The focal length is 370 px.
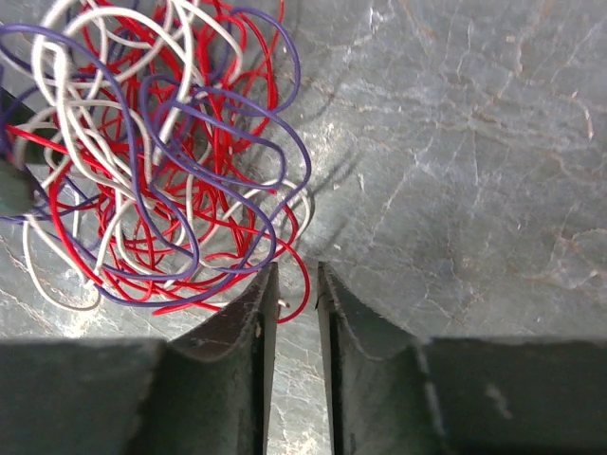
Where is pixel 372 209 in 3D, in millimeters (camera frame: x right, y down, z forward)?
(29, -8, 154)

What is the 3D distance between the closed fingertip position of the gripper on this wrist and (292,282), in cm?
2.1

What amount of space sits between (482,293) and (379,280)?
0.131ft

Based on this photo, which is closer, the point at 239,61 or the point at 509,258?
the point at 509,258

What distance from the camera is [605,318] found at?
5.22 inches

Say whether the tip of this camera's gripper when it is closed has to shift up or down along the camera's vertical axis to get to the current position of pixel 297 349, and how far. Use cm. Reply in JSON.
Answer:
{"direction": "down", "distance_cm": 3.8}

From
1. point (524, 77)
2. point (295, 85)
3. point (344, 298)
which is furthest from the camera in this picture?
point (295, 85)

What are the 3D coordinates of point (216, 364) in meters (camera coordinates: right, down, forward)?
(-0.010, 0.016, 0.042)

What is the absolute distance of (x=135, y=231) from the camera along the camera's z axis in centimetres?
18.9

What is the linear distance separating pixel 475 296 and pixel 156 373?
140 millimetres

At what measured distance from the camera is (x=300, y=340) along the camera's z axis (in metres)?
0.17

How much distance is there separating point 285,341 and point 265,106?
0.11 metres

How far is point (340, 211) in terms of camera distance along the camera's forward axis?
159 millimetres

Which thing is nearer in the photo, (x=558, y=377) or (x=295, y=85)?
(x=558, y=377)

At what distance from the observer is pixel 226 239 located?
177mm

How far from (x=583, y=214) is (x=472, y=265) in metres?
0.04

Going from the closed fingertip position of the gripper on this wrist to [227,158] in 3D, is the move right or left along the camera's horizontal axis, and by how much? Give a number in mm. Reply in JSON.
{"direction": "left", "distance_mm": 32}

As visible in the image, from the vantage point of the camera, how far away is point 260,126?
0.536 feet

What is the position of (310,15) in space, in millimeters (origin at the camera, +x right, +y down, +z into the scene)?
(4, -88, 153)

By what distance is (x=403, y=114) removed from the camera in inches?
5.75

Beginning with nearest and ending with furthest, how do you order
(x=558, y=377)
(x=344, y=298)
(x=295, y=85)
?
1. (x=558, y=377)
2. (x=344, y=298)
3. (x=295, y=85)

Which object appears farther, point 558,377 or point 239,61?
point 239,61

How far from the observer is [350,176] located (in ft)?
0.51

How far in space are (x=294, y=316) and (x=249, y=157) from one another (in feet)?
0.25

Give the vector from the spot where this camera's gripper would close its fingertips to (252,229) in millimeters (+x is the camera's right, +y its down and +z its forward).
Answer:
(-20, -17, 20)

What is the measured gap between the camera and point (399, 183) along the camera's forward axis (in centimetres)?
15.0

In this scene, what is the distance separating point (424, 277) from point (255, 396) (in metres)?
0.10
